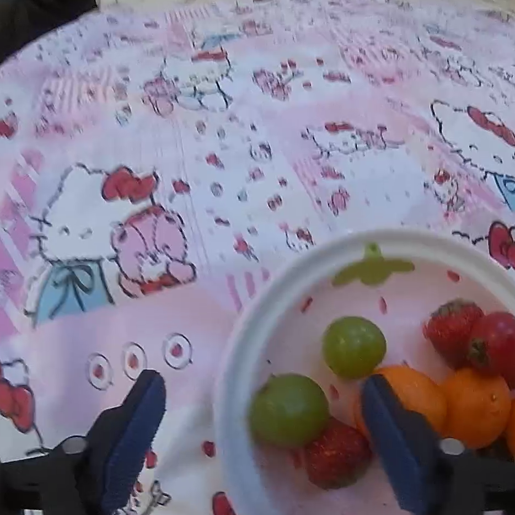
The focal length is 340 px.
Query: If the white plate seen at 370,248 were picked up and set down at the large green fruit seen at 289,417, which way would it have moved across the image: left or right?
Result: left
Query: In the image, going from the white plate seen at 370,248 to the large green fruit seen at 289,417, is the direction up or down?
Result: down
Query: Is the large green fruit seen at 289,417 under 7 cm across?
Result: yep
